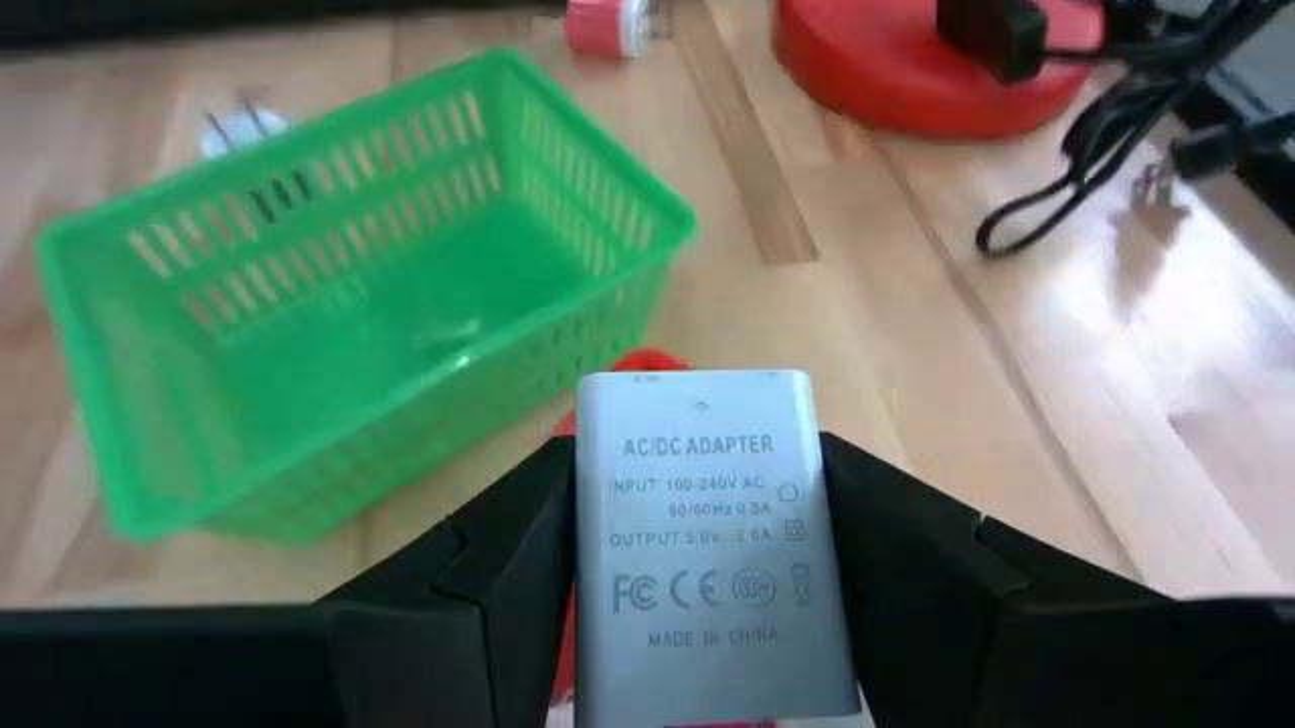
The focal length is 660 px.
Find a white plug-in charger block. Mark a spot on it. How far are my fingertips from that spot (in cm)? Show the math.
Where the fingertips would meet: pixel (711, 475), depth: about 10.9 cm
White plug-in charger block: pixel (713, 640), depth: about 8.4 cm
Ahead = object depth - fingertip depth = 8.4 - 10.9 = -2.5 cm
Right of the fingertips: about -0.2 cm
Down from the fingertips: about 1.7 cm
Total distance = sqrt(ahead^2 + right^2 + down^2) = sqrt((-2.5)^2 + (-0.2)^2 + 1.7^2) = 3.0 cm
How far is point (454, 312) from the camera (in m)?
0.233
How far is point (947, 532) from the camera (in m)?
0.071
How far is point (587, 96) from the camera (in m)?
0.303
